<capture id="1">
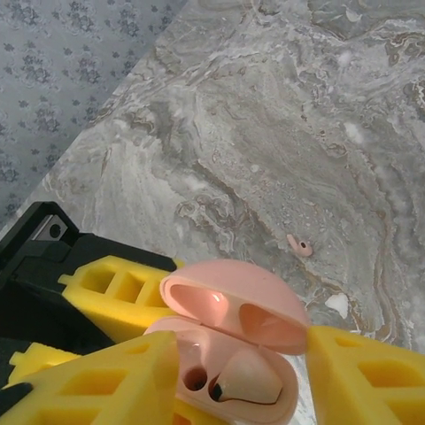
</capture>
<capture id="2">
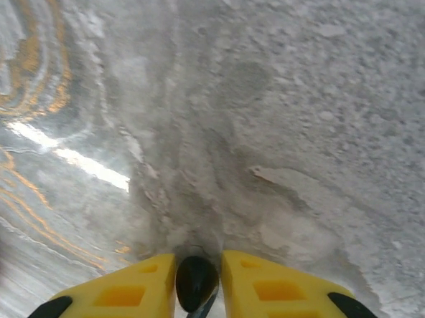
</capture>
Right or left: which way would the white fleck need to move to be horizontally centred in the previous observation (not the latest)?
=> Left
